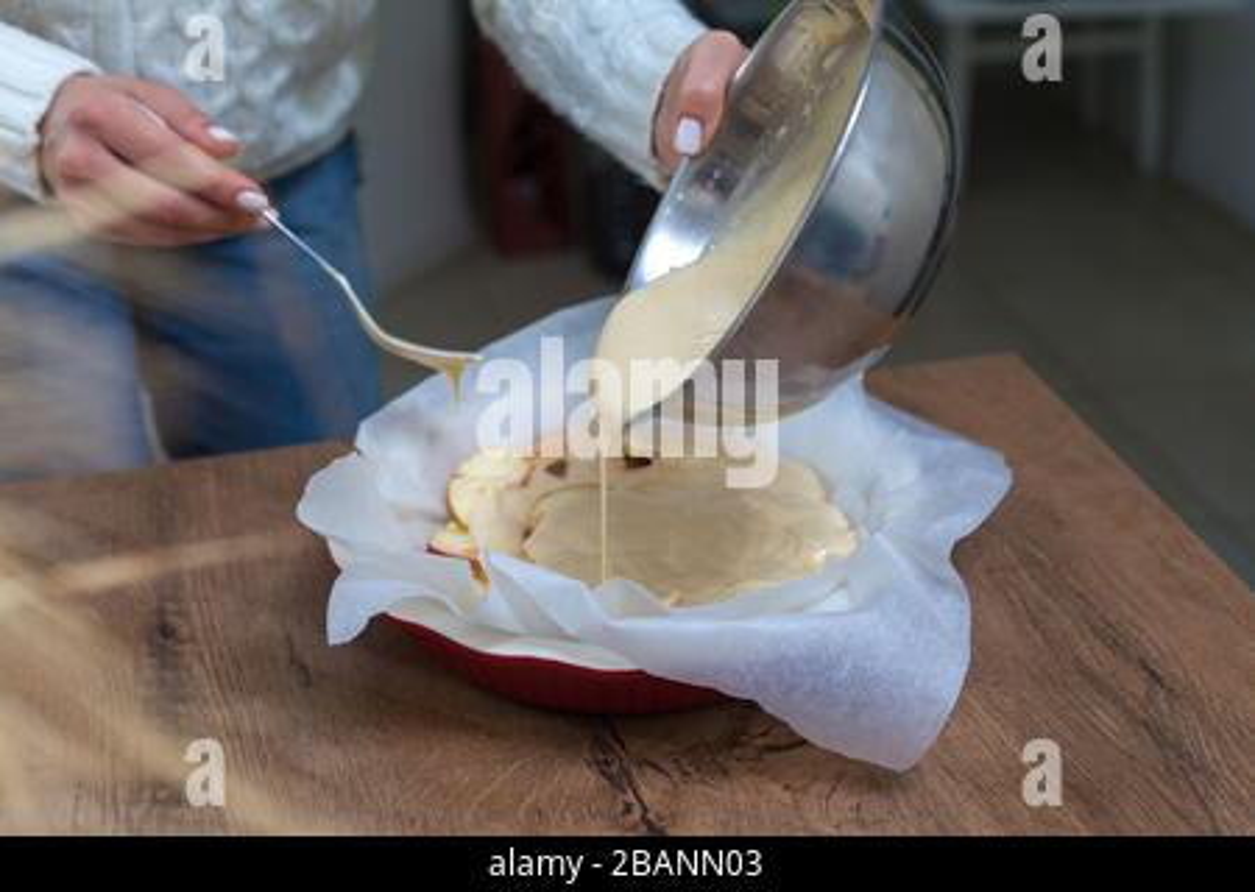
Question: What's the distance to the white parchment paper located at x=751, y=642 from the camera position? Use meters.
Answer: 1.2 metres

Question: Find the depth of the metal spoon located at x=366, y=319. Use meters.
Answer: 1.4 metres

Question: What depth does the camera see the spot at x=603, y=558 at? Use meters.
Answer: 1.3 metres

